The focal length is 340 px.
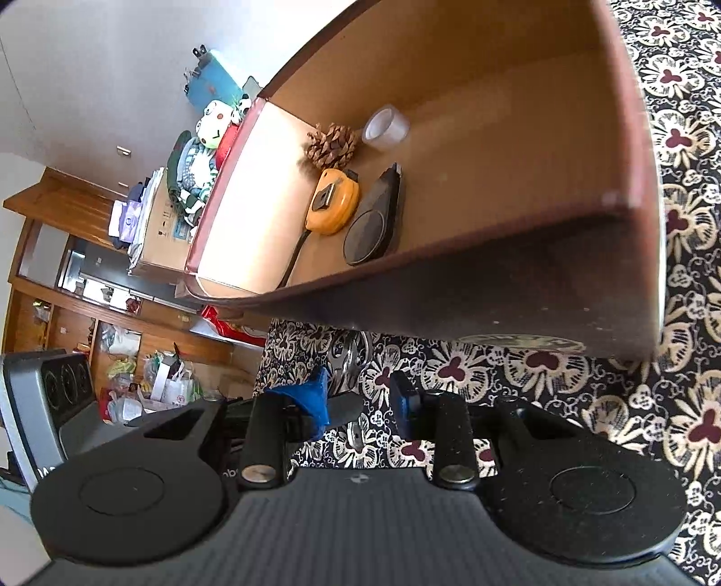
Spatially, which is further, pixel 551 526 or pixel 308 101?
pixel 308 101

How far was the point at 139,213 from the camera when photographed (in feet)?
3.395

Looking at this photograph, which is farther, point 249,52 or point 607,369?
point 249,52

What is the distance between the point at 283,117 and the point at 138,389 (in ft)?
6.067

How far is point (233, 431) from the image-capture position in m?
0.083

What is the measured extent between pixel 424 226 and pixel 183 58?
0.975 m

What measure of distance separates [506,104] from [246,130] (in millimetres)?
246

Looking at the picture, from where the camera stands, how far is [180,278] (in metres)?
1.204

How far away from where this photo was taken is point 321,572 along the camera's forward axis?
34mm

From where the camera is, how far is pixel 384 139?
26.7 centimetres

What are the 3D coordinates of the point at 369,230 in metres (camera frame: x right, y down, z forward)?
(0.005, -0.047, 0.240)

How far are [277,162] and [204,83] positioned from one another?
2.360 feet

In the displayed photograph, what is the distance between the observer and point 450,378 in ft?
0.565

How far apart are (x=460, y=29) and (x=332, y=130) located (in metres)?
0.159

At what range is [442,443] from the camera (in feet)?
0.218

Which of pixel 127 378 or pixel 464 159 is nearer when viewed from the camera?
pixel 464 159

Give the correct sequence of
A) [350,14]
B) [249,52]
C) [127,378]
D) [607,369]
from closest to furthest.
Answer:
[607,369] → [350,14] → [249,52] → [127,378]

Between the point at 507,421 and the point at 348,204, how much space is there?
240 mm

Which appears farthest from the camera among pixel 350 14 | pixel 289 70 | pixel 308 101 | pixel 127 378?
pixel 127 378

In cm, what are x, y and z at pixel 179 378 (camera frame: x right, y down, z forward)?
(-112.2, 51.6, 180.5)

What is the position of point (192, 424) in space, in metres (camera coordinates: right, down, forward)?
(-0.045, 0.035, 0.077)

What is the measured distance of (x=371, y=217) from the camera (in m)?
0.244

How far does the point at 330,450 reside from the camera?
225mm
